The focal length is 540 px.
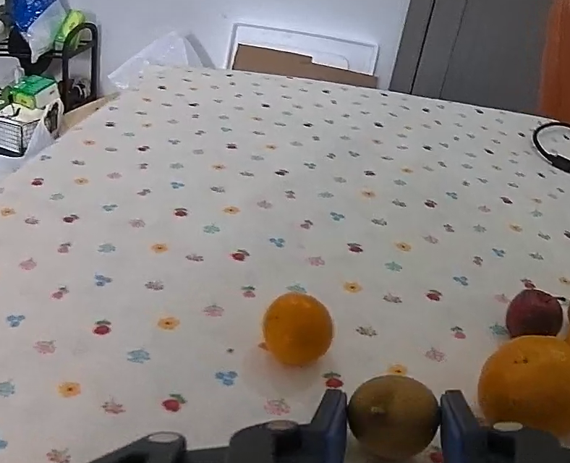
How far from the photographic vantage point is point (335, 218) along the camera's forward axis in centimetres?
28.2

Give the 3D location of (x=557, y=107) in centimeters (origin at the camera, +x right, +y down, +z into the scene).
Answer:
(28.3, -13.8, 51.1)

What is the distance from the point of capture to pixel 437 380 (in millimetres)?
190

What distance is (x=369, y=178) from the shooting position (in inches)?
12.89

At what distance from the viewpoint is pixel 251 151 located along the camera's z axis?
342 millimetres

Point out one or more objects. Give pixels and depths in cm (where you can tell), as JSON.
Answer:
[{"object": "lone orange", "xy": [298, 328], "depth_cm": 18.4}, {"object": "brownish-green round fruit", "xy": [393, 419], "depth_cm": 13.5}, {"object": "black cable", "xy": [561, 164]}]

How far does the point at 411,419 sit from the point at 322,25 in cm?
163.4

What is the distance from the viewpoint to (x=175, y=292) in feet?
0.72

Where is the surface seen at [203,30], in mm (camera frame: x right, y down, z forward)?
(-285, -648, 1663)

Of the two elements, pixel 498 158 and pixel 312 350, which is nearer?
pixel 312 350

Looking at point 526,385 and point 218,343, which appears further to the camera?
point 218,343

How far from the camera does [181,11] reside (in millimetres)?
1640

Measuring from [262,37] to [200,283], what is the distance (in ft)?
5.07

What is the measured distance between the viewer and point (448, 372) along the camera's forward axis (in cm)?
19.5

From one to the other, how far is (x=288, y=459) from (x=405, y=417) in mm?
48

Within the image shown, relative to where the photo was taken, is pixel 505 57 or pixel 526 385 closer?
pixel 526 385

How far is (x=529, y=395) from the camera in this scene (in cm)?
15.3

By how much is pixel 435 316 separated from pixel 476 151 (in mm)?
215
